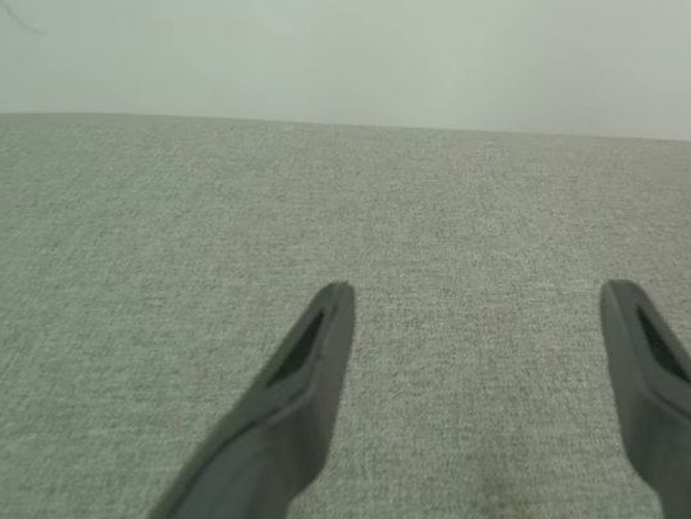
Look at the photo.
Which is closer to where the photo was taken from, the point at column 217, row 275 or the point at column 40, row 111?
The point at column 217, row 275
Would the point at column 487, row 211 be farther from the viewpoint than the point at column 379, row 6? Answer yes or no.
No
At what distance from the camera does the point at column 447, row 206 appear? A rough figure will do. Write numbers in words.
Twenty-five centimetres
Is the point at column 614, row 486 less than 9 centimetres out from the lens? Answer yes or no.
No
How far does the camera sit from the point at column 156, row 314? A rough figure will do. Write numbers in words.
Twenty centimetres
